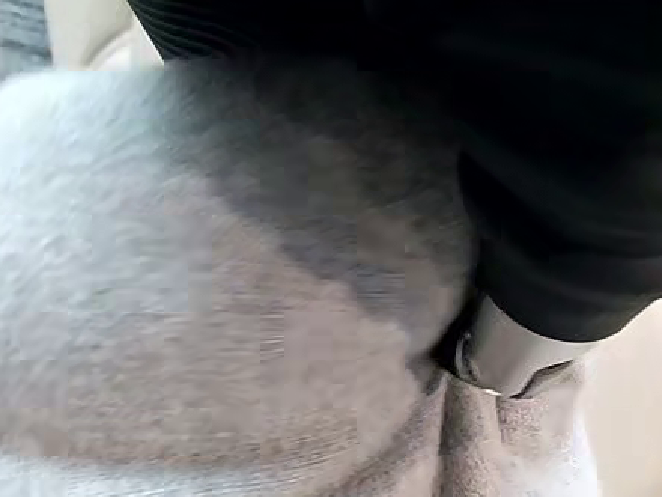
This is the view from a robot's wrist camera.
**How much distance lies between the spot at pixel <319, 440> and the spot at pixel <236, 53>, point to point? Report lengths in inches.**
2.6

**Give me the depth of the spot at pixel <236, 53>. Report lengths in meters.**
0.086

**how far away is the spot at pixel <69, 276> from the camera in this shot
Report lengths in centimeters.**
7.4

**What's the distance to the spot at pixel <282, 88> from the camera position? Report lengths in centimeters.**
8.4

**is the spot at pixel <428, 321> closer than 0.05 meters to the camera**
no

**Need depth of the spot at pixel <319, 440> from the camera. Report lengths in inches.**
2.8

